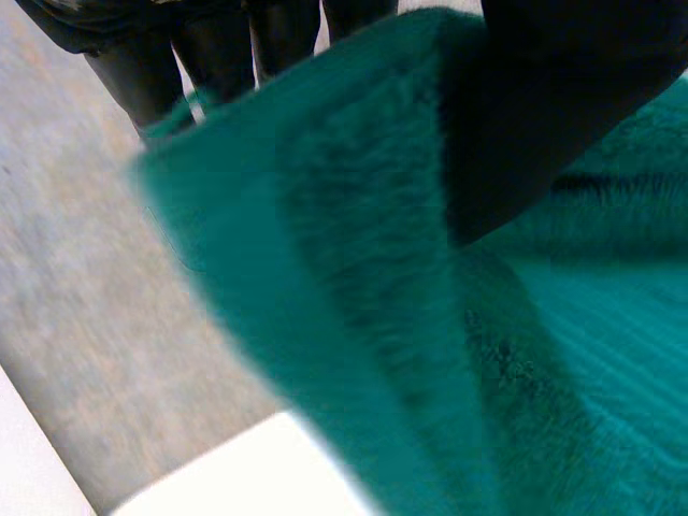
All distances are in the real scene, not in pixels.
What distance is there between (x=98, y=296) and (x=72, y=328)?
0.181 feet

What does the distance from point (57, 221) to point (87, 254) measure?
0.057 meters

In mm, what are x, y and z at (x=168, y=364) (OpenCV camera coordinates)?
(-251, 147, 598)

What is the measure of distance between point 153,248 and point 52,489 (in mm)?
325

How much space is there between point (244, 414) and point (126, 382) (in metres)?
0.171

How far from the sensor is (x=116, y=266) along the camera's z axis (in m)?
0.578

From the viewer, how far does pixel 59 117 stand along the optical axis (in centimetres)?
55.7

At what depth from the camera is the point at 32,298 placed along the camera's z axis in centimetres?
56.1

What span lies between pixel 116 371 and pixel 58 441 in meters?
0.120

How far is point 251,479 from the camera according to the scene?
0.482 metres

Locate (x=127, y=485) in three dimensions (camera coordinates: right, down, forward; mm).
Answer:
(-309, 318, 594)

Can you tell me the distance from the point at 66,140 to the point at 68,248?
0.145m

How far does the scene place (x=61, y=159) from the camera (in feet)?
1.836

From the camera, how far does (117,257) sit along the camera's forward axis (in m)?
0.578

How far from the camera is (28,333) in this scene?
56.1 centimetres

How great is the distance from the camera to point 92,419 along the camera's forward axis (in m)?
0.582

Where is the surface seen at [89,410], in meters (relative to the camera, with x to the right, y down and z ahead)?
(-0.354, 0.206, 0.580)

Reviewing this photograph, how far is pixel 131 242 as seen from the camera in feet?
1.905
